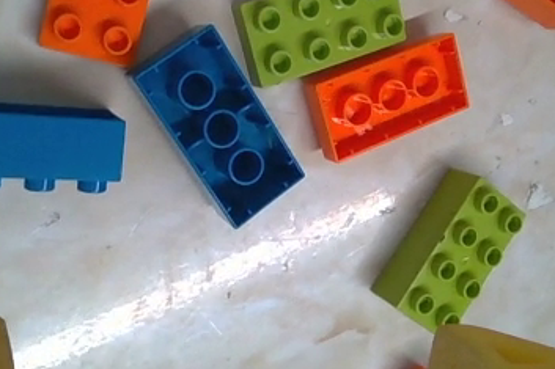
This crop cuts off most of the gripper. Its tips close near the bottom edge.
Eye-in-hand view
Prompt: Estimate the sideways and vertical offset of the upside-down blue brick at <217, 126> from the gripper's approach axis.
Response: 2 millimetres to the left and 21 millimetres down

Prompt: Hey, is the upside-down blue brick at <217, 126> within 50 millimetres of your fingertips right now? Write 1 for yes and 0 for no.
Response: 0

